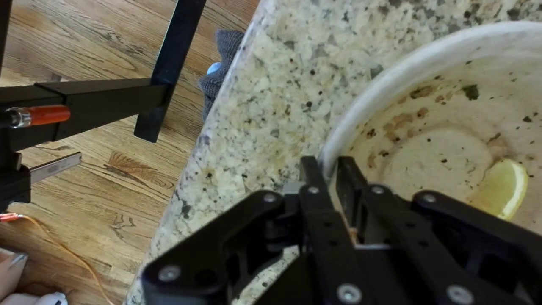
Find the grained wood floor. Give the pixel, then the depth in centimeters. column 127, row 191, 123.4 cm
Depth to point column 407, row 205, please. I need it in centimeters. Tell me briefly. Looks like 12.5 cm.
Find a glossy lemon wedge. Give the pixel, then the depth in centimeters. column 501, row 191, 21.2 cm
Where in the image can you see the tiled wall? I can't tell, because I don't see any tiled wall.
